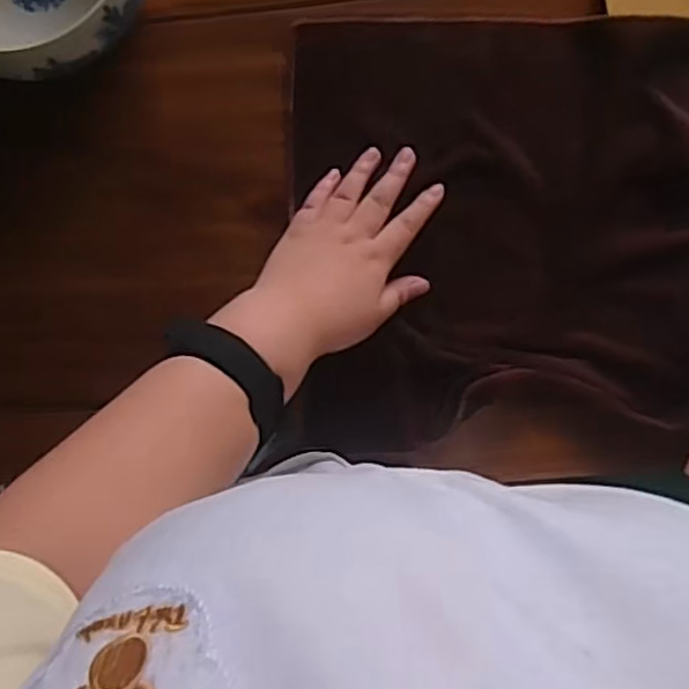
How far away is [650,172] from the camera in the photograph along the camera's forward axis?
53.6 cm

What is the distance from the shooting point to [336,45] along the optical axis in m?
0.537

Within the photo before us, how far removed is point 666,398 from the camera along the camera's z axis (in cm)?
54.6

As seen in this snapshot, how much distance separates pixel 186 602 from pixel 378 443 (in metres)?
0.385

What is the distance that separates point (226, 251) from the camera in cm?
52.6

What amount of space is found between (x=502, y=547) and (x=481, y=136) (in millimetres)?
391

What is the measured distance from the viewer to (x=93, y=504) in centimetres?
33.4

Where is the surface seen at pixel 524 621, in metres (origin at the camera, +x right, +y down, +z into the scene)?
(0.043, 0.066, 0.194)

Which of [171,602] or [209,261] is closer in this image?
[171,602]

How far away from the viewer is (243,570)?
19.3 cm

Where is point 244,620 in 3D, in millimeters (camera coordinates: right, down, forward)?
(-24, 64, 180)

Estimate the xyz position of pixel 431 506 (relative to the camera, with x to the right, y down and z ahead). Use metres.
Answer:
(0.025, 0.048, 0.232)

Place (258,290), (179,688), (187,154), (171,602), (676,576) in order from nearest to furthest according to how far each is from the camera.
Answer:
1. (179,688)
2. (171,602)
3. (676,576)
4. (258,290)
5. (187,154)

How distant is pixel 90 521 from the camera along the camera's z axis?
0.327m

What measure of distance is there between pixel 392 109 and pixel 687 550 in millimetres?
403

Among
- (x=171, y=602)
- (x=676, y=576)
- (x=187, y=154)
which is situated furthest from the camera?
(x=187, y=154)

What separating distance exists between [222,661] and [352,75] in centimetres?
46.0

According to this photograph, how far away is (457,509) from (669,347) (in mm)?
368

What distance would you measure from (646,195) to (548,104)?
3.69 inches

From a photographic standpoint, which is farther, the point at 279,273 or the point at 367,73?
the point at 367,73

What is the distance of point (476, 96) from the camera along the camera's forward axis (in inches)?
21.26

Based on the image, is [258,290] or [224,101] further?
[224,101]

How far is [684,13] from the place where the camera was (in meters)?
0.536
